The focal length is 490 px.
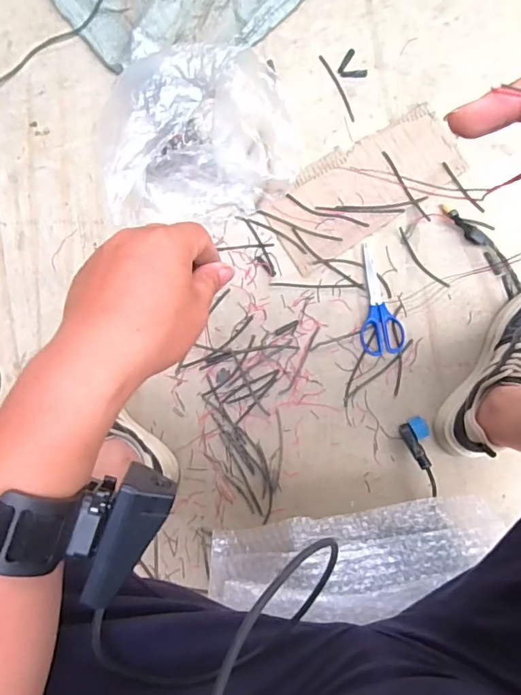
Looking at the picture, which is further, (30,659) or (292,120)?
(292,120)

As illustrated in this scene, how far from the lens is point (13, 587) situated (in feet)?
0.727

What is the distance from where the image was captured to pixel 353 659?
36.7 centimetres

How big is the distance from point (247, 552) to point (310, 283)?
387mm

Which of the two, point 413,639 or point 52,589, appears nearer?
point 52,589

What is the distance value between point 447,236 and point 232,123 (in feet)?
1.171

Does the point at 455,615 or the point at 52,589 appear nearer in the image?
the point at 52,589

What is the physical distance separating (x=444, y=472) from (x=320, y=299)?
0.315 metres

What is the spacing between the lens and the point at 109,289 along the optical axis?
255mm

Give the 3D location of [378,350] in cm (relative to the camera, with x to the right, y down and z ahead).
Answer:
(17.6, 0.5, 73.3)

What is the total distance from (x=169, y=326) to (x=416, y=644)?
0.328 m

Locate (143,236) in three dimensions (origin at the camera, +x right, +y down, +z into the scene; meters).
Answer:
(-0.064, -0.061, 0.269)

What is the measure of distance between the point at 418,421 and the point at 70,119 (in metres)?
0.695

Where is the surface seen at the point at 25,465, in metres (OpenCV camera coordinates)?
(-0.106, 0.053, 0.222)

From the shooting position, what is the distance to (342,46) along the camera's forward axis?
2.479ft

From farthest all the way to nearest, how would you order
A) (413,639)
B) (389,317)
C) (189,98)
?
1. (389,317)
2. (189,98)
3. (413,639)

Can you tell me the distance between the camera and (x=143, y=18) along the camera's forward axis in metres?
0.721

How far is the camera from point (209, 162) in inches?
27.30

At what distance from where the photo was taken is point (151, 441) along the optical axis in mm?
715

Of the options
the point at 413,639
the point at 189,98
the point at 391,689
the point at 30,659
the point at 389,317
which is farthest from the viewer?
the point at 389,317

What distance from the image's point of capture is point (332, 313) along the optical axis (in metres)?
0.743

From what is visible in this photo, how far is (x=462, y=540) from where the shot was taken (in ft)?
1.740

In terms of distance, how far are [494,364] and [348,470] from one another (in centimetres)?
25.4
